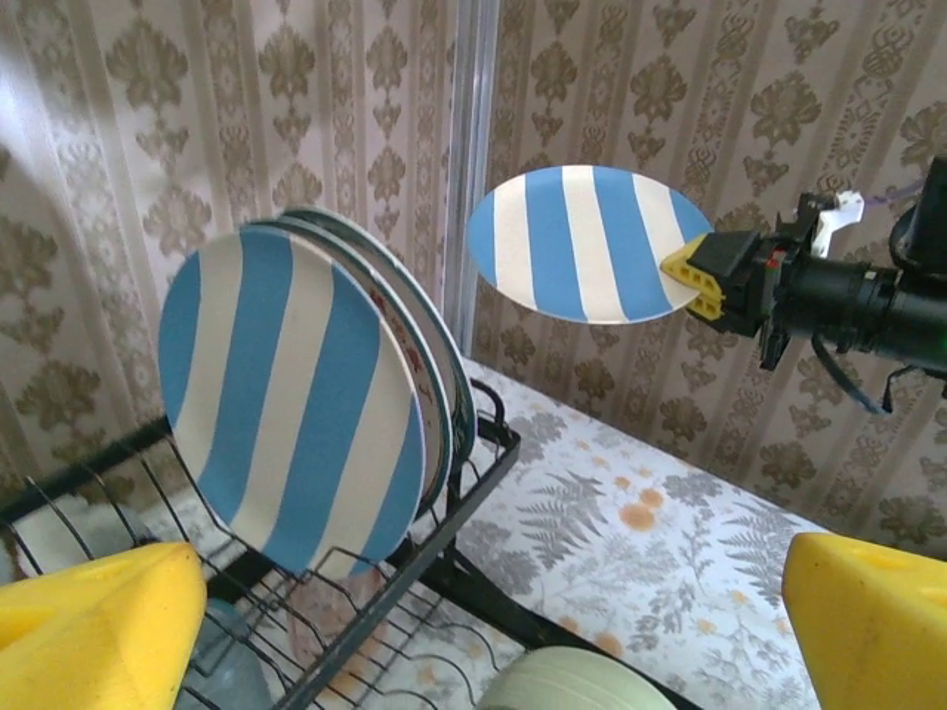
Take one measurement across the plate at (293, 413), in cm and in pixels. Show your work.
Real size: about 19.4 cm
Opposite edges: (224, 237), (357, 569)
Size in pixels = sqrt((357 - 224)^2 + (569 - 237)^2) = 358 px
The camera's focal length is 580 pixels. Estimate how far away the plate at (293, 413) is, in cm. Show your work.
Depth = focal length * real size / size in pixels = 580 * 19.4 / 358 = 31.4 cm
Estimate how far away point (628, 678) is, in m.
0.35
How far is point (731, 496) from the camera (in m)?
0.71
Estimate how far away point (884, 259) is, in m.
0.59
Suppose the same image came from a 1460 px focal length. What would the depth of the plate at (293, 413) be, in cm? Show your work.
Depth = focal length * real size / size in pixels = 1460 * 19.4 / 358 = 79.1 cm
